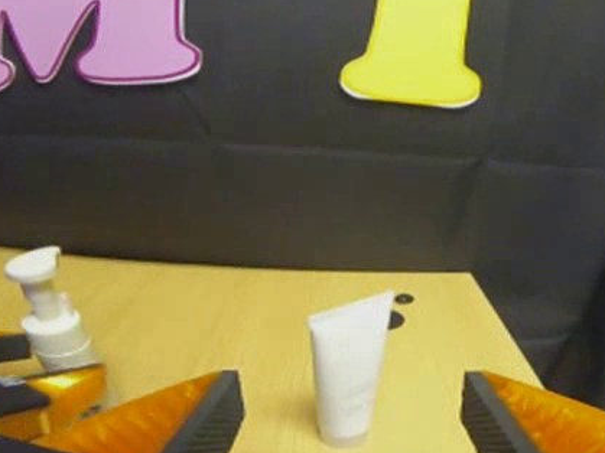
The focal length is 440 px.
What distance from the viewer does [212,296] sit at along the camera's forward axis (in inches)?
19.36

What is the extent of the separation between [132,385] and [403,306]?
310mm

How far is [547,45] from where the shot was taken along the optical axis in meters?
0.43

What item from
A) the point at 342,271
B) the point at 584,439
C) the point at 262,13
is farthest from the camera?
the point at 342,271

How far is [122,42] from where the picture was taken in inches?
16.85

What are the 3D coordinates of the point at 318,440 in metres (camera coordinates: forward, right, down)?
(0.280, 0.007, 0.175)

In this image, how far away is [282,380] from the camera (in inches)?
13.77

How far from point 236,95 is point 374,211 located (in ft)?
0.76

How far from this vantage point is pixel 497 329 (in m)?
0.43

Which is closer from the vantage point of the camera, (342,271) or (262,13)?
(262,13)

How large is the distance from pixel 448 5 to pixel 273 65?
0.21 metres

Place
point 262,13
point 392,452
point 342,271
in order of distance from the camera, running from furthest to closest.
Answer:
point 342,271
point 262,13
point 392,452

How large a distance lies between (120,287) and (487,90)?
0.52 m

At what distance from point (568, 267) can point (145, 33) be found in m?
0.68

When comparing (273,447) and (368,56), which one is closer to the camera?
(273,447)

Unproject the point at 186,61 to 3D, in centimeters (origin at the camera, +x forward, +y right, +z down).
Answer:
(44.3, -13.3, -20.8)

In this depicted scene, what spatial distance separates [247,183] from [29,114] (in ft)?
1.06

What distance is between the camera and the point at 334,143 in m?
0.50

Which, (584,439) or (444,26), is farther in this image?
(444,26)

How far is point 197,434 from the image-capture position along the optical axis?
0.10 metres

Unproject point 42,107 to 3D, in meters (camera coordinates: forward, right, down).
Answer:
(0.463, -0.342, -0.174)

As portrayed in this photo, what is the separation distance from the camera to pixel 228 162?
508 mm

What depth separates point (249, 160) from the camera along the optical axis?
0.51m
